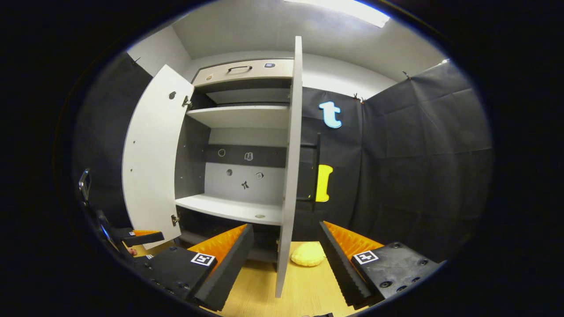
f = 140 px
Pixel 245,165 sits 28.3 in from the camera.
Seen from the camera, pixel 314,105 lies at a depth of 42.9 in.
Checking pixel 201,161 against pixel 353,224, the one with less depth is pixel 201,161.
